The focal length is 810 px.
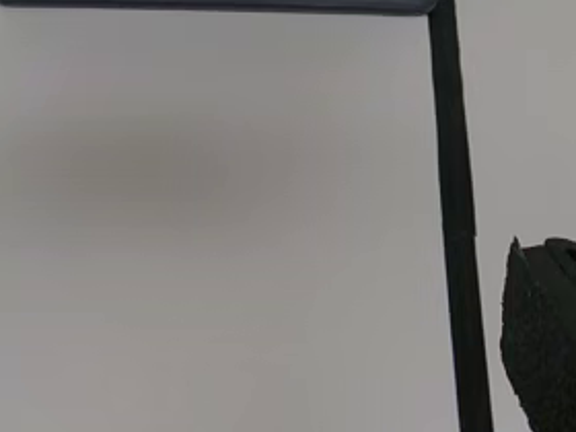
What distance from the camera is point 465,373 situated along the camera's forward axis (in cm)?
43.6

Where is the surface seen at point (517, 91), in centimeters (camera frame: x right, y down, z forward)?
(14.5, -7.9, 51.1)

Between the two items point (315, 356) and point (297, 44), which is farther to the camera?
point (297, 44)

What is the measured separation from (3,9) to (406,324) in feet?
1.084

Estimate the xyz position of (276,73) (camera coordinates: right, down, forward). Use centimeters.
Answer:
(-0.7, -9.1, 51.4)

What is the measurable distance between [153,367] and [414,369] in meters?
0.141

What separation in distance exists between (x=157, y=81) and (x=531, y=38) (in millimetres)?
245

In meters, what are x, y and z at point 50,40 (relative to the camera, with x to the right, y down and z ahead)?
(-0.154, -0.114, 0.521)

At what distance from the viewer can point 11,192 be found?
1.560 feet

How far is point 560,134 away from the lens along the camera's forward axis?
0.498 meters

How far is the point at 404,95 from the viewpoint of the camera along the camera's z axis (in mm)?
509

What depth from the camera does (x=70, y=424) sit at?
0.421 metres

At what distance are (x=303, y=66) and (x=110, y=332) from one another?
205 mm

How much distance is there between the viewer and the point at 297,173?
1.590 ft

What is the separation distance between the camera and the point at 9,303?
1.468ft

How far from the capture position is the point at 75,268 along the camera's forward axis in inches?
17.98

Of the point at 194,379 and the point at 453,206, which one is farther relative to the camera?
the point at 453,206

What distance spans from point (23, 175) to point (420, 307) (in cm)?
24.5

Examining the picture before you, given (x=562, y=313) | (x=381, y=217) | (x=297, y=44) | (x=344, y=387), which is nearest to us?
(x=562, y=313)

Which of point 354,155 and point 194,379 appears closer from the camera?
point 194,379

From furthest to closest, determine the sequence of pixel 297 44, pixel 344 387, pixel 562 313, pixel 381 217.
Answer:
pixel 297 44, pixel 381 217, pixel 344 387, pixel 562 313

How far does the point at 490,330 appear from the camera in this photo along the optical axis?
0.446 m

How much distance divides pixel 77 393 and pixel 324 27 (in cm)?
27.5
